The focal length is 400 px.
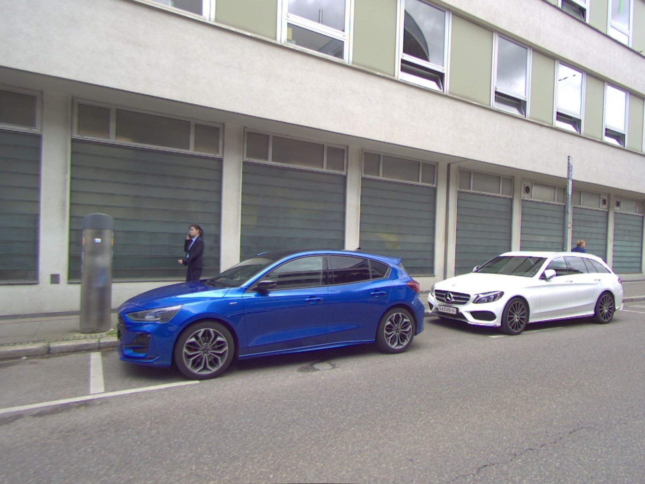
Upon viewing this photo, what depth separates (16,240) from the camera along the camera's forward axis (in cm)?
713

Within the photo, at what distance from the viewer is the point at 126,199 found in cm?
802

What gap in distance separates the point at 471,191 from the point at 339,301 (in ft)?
31.5

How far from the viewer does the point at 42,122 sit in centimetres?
725

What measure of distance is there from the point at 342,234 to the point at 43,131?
6.83 m

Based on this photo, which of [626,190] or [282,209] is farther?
[626,190]

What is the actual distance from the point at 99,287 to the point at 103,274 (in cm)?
20

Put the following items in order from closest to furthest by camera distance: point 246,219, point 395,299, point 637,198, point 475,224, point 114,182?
point 395,299
point 114,182
point 246,219
point 475,224
point 637,198

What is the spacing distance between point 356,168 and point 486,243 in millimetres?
5916

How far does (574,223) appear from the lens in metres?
16.8

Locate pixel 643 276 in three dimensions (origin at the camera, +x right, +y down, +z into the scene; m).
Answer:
(15.20, 1.57, 18.96)

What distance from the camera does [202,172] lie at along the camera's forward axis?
876 cm

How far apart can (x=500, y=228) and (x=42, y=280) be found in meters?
13.5

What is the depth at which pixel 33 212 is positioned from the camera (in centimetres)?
723

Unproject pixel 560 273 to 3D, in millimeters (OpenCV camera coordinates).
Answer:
(4819, 605, 8097)

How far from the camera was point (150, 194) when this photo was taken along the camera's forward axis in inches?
324

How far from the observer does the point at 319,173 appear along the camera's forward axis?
10367 mm

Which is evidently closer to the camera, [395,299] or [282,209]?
[395,299]

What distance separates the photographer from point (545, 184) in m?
15.4

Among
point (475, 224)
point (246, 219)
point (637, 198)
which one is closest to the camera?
point (246, 219)

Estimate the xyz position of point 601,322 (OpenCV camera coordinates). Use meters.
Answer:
(5.64, 1.57, 8.07)

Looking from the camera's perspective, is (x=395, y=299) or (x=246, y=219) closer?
(x=395, y=299)

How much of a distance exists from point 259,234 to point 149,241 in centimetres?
243
